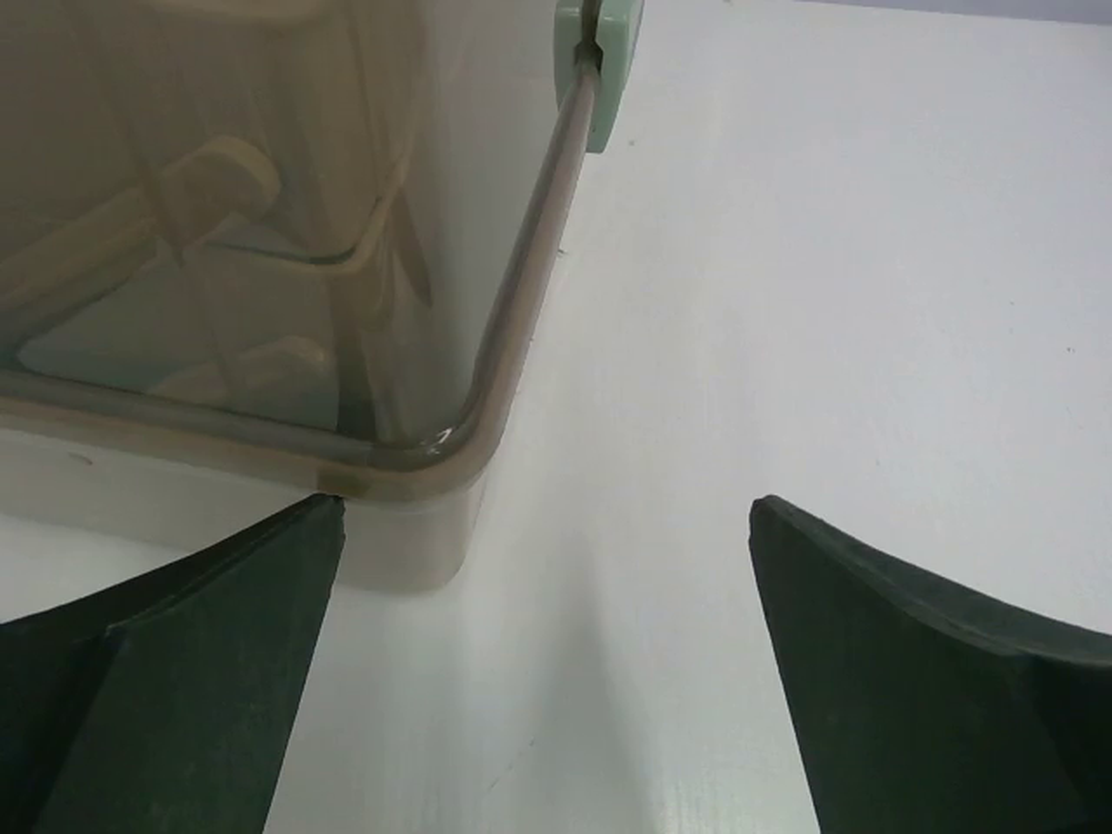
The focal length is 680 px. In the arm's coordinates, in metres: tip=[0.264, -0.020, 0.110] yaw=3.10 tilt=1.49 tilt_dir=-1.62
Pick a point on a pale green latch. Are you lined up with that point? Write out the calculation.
Pale green latch: at (603, 35)
Going straight down, the gripper lands at: (530, 643)
Gap right in the picture ~ 0.018 m
Gap up in the picture ~ 0.168 m
Picture right, in the arm's axes = (cos(yaw), sin(yaw)) = (cos(3.10), sin(3.10)) = (-0.999, 0.042)
Picture up, in the arm's axes = (-sin(yaw), cos(yaw)) = (-0.042, -0.999)
Move = gap right * picture right + gap up * picture up = 0.018 * (-0.999, 0.042) + 0.168 * (-0.042, -0.999) = (-0.025, -0.167) m
Target = tip + move = (0.264, -0.020) + (-0.025, -0.167) = (0.239, -0.187) m
Distance to move = sqrt((-0.025)**2 + (-0.167)**2) = 0.169 m
Lined up (within 0.02 m)? 0.169 >= 0.02, so no
